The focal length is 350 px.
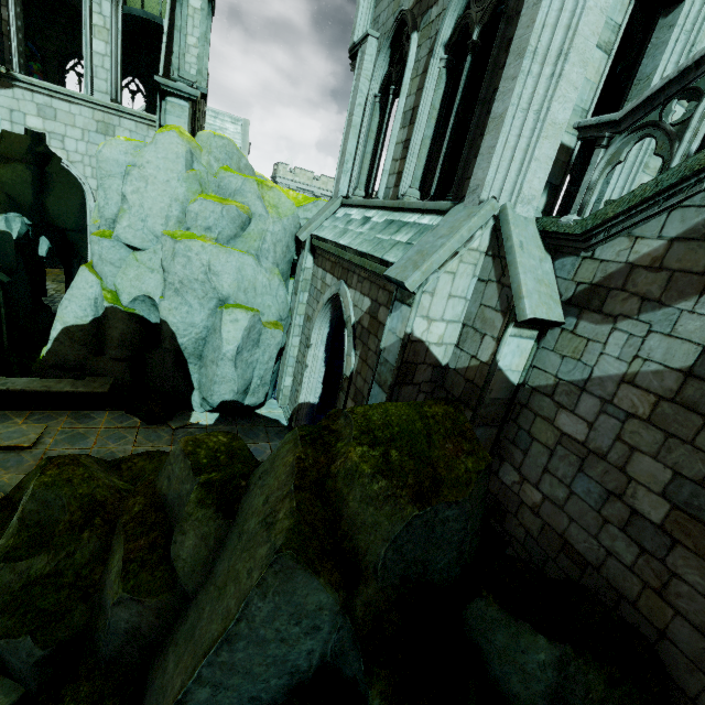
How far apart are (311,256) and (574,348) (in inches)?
332

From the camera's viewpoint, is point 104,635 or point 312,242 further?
point 312,242

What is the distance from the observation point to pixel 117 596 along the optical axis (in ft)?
14.7

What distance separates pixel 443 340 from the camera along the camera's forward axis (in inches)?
234

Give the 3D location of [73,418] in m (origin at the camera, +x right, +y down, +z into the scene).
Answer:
(-8.05, 1.89, 10.16)

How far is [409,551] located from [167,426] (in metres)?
9.18

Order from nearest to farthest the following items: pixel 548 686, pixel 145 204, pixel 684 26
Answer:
pixel 548 686
pixel 684 26
pixel 145 204

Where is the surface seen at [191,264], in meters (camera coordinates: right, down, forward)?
(-4.49, -2.44, 9.81)

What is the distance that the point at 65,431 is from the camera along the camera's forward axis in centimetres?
962

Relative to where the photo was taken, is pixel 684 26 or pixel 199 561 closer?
pixel 199 561

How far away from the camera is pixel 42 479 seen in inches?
208

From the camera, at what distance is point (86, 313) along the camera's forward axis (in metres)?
11.0

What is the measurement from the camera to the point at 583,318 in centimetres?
481

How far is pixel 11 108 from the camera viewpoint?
12523mm

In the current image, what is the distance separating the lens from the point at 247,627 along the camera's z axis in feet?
11.1

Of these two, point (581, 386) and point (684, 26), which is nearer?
point (581, 386)

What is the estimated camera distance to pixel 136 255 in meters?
10.9

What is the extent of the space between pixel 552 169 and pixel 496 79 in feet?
5.97

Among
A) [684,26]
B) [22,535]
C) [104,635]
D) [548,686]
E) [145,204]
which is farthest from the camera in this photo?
[145,204]

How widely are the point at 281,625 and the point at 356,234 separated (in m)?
7.57

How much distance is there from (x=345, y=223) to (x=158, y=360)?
7401mm

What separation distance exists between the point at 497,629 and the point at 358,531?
199 cm

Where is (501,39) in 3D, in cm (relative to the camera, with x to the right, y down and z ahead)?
(233, -489, 550)
